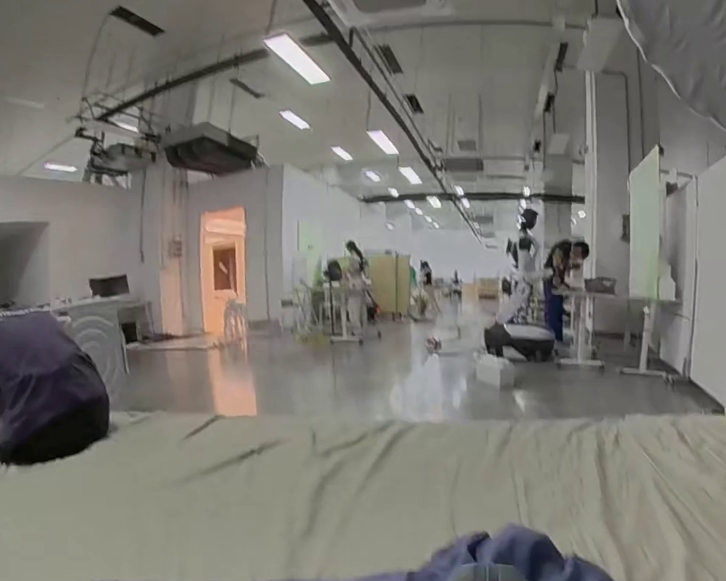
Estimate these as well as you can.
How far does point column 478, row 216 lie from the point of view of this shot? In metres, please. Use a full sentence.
From the viewpoint of this photo, point column 478, row 216 is 7.031 m away.
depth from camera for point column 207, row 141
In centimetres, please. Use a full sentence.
In camera coordinates, point column 207, row 141 has a depth of 643.6 cm.
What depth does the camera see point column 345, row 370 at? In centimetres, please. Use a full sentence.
In camera coordinates, point column 345, row 370 has a depth of 408.0 cm.
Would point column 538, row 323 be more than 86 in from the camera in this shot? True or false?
true
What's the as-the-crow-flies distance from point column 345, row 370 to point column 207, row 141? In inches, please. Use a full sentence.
The segment joining point column 345, row 370 and point column 207, row 141 has a length of 182.7 in.
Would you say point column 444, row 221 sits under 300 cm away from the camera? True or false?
false
